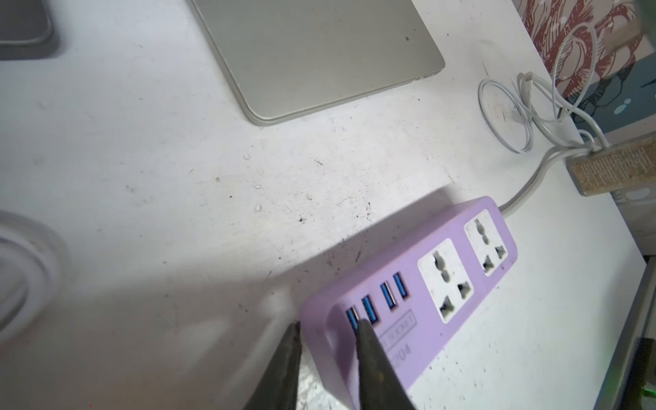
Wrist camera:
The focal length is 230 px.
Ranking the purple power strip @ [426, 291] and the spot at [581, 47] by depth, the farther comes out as the spot at [581, 47].
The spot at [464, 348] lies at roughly 161 millimetres from the camera.
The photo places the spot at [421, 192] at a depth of 184 millimetres.
